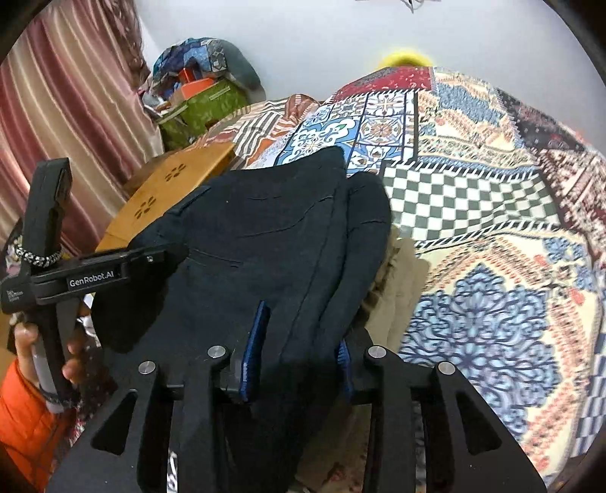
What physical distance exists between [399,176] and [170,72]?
154.1 cm

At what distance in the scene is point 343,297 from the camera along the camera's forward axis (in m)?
0.11

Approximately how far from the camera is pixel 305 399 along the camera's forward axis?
0.09 meters

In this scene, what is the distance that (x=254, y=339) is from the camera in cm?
8.7

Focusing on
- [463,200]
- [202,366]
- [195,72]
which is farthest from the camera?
[195,72]

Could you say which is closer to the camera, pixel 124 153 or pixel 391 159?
pixel 391 159

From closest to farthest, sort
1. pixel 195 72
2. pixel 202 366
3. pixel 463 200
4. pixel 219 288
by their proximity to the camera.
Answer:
pixel 202 366 < pixel 219 288 < pixel 463 200 < pixel 195 72

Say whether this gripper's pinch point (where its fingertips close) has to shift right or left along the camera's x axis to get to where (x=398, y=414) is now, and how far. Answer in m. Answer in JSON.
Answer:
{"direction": "right", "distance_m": 0.027}

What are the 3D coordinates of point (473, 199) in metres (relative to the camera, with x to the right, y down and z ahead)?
(0.175, -0.052, 0.178)

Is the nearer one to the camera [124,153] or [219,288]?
[219,288]

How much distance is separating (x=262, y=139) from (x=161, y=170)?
34.9 centimetres

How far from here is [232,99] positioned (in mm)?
1150

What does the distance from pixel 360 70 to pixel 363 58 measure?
0.07 m

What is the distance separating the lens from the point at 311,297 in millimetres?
118

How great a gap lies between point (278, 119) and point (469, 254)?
27.95 inches

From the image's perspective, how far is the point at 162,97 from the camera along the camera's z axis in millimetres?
1091

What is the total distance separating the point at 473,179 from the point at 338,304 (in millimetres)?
226

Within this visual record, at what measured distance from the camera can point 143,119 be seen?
1078 millimetres

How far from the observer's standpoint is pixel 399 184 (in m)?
0.24

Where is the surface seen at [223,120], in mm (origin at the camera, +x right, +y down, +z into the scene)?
(-313, -567, 856)

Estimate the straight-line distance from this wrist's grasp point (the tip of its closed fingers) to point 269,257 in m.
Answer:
0.05

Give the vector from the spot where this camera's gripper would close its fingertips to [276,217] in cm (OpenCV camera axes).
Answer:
(-1.6, -6.3, 4.6)

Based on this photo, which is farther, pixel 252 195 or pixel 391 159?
pixel 391 159

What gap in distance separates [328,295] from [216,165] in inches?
19.67

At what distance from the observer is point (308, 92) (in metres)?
1.14

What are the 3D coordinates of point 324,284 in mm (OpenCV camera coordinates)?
(15, 17, 120)

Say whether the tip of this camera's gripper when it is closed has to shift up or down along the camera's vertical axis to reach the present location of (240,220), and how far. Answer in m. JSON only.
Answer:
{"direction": "up", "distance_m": 0.062}
